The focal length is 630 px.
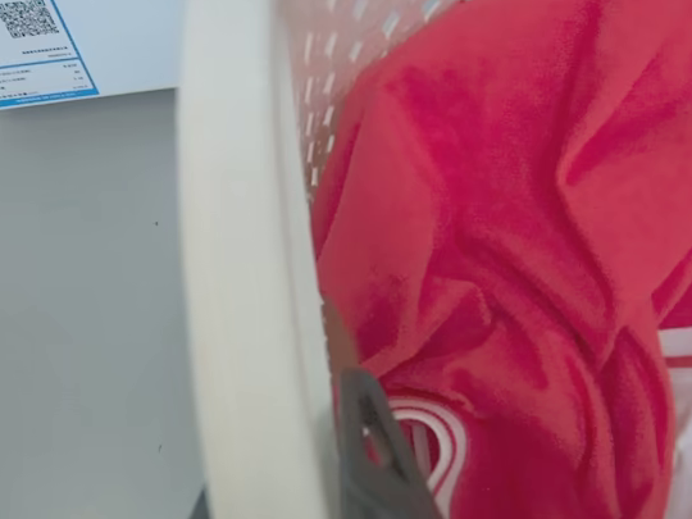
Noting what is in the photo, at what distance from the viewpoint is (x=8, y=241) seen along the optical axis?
0.657 ft

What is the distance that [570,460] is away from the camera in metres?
0.15

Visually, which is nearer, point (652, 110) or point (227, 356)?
point (227, 356)

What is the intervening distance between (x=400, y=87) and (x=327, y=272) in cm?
4.8

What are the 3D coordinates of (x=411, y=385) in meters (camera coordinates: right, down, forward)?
(0.016, 0.031, 0.154)

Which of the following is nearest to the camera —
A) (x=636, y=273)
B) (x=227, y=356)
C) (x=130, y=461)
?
(x=227, y=356)

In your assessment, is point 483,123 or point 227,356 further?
point 483,123

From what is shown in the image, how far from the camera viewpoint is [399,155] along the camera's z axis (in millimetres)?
151

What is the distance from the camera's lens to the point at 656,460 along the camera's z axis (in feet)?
0.49

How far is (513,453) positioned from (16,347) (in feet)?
0.51

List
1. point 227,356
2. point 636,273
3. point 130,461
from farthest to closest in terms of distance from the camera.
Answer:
point 130,461
point 636,273
point 227,356

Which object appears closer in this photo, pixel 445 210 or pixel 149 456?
pixel 445 210

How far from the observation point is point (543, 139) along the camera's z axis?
0.496 ft

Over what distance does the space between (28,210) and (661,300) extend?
191 millimetres

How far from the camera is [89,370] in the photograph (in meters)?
0.20

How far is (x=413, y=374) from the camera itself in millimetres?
154

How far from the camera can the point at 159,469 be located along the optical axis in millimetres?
191

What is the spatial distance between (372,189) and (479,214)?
0.03m

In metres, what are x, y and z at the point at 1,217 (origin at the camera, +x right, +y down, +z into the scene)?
(-0.114, -0.014, 0.201)

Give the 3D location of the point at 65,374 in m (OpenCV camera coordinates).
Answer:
(-0.090, 0.037, 0.194)

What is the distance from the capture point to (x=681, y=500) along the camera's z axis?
16.0cm

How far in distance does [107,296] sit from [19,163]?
55mm

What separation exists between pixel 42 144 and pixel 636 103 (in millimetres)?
180
